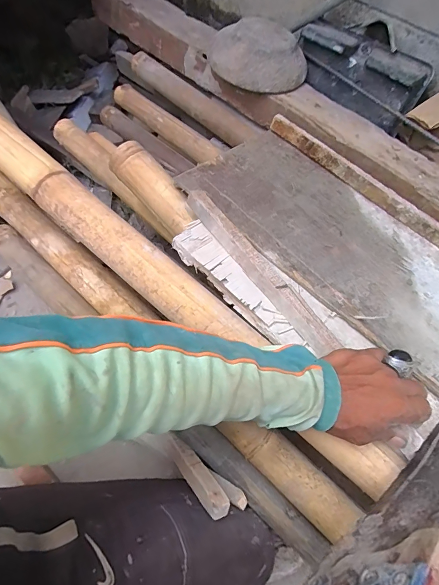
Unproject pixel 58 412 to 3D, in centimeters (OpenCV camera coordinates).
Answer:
(-9.9, 7.4, 21.8)

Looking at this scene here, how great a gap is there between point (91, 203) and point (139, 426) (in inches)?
12.37

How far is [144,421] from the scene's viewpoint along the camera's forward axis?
0.891 feet

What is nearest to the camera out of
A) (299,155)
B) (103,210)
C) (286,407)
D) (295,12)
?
(286,407)

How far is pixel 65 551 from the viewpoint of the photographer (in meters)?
0.365

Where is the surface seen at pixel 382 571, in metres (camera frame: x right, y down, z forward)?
(0.120, 0.206, 0.260)

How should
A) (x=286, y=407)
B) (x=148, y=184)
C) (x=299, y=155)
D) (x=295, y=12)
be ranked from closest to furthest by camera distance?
1. (x=286, y=407)
2. (x=148, y=184)
3. (x=299, y=155)
4. (x=295, y=12)

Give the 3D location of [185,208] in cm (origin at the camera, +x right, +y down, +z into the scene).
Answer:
(-5.1, -12.7, 53.4)

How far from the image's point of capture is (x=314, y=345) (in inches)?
16.88

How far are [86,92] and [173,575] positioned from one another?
43.06 inches

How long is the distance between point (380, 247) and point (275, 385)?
36.7cm

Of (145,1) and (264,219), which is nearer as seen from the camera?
(264,219)

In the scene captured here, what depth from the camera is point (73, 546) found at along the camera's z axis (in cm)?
37.2

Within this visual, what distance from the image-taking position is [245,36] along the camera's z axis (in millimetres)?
691

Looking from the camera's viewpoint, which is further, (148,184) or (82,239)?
(148,184)

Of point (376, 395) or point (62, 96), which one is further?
point (62, 96)

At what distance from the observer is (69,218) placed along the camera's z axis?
458 millimetres

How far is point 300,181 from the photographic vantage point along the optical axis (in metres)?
0.622

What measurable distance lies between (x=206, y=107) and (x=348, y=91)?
1.040 feet

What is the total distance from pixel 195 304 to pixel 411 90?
66.8 centimetres

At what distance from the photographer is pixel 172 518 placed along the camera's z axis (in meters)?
0.434

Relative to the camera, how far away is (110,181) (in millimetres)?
699

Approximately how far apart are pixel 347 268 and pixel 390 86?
481 mm
